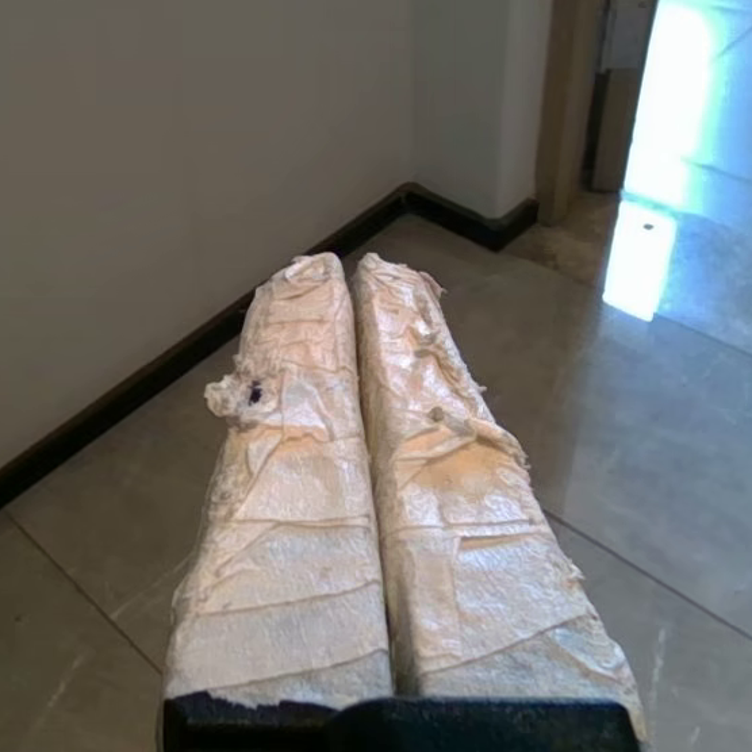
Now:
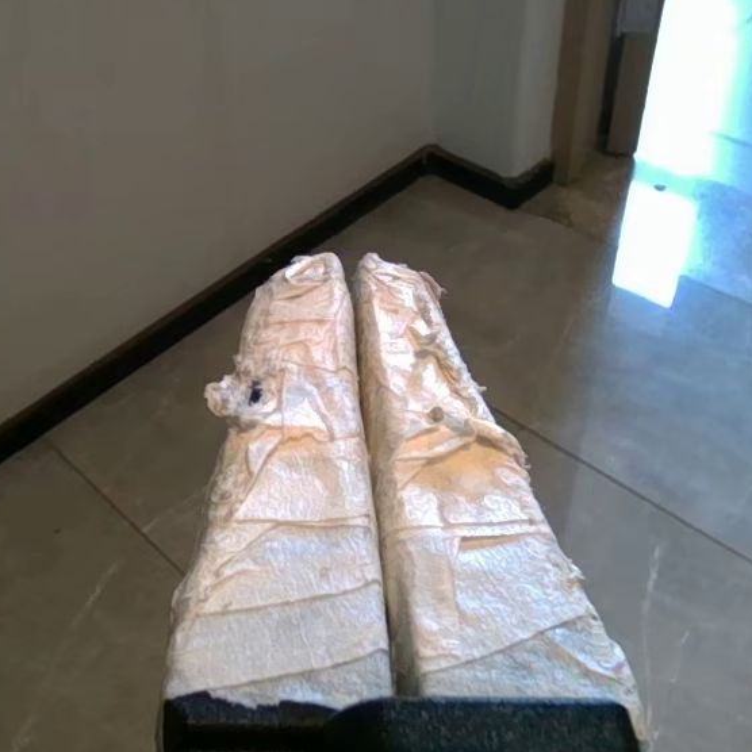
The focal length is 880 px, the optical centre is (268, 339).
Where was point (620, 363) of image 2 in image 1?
[614, 420]
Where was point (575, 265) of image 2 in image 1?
[563, 312]
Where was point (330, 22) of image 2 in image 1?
[303, 62]
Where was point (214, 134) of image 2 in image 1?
[181, 184]
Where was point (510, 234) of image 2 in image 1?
[494, 279]
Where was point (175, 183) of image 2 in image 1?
[140, 237]
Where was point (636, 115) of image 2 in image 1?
[622, 149]
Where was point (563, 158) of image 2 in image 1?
[548, 196]
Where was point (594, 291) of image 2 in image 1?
[584, 341]
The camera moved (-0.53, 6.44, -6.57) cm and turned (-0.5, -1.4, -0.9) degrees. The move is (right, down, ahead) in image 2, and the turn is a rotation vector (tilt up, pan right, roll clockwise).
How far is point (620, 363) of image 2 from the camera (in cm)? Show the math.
In image 1: (614, 420)
Lens distortion: small
Corrected for the turn = (614, 420) rotated by (0.5, 1.4, 0.9) degrees = (638, 419)
Disparity in y = 419 − 363 = 56 px
Pixels from centre = 419 − 339 = 80 px
Depth = (focal length × move down − pixels from centre × move ahead) / disparity = (880 × 6.44 − 80 × (-6.57)) / 56 = (5667.2 − (-525.6)) / 56 = 6192.8 / 56 = 110.6 cm
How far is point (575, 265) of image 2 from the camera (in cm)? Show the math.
In image 1: (563, 312)
Lens distortion: small
Corrected for the turn = (563, 312) rotated by (0.5, 1.4, 0.9) degrees = (588, 309)
Disparity in y = 309 − 265 = 44 px
Pixels from centre = 309 − 339 = -30 px
Depth = (focal length × move down − pixels from centre × move ahead) / disparity = (880 × 6.44 − (-30) × (-6.57)) / 44 = (5667.2 − 197.1) / 44 = 5470.1 / 44 = 124.3 cm
